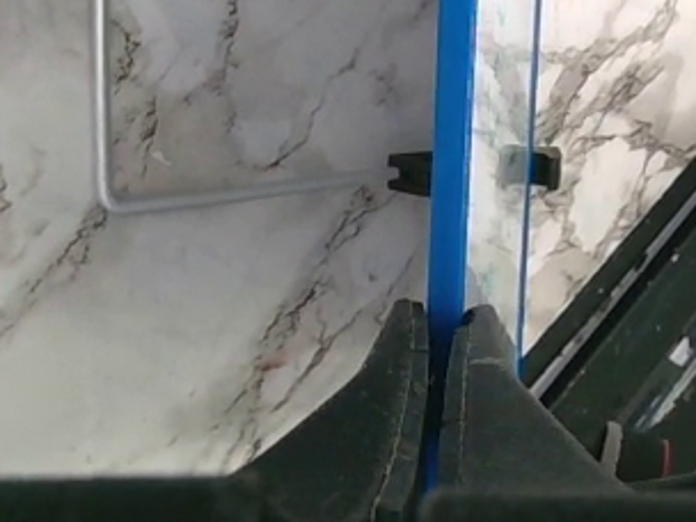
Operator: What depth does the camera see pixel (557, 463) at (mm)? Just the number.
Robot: 81
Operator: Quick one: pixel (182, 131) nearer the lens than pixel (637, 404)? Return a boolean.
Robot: True
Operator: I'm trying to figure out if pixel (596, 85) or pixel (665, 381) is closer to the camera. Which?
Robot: pixel (596, 85)
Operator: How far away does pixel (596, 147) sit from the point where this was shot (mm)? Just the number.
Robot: 393
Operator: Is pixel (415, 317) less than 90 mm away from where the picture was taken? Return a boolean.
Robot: False
